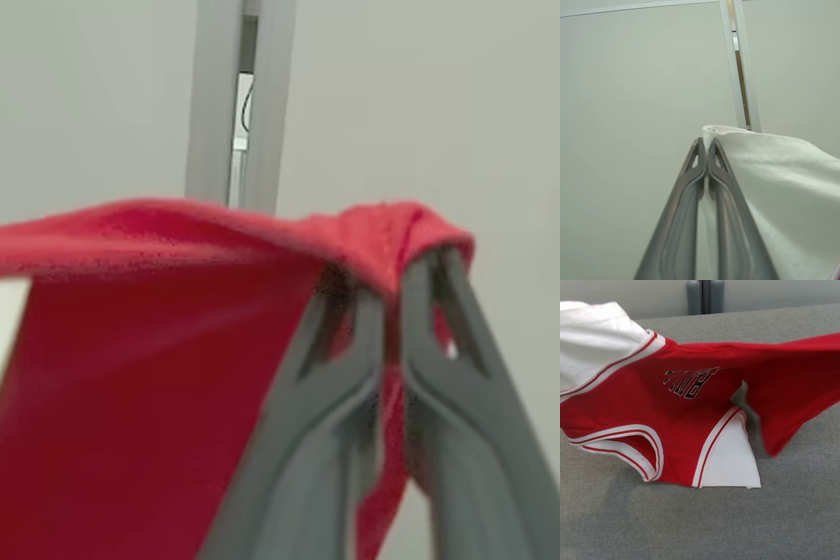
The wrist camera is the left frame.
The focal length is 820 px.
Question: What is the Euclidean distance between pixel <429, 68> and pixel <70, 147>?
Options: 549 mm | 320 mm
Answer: 320 mm

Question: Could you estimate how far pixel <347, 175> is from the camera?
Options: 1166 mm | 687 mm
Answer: 687 mm

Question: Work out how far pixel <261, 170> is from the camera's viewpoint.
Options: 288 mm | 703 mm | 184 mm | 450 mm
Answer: 703 mm

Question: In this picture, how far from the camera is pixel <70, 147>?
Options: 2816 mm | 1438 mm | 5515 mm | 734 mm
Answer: 734 mm

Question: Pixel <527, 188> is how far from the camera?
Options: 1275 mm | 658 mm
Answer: 658 mm

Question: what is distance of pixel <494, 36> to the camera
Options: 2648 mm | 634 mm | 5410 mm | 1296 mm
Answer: 634 mm

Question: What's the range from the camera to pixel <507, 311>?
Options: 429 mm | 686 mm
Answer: 686 mm

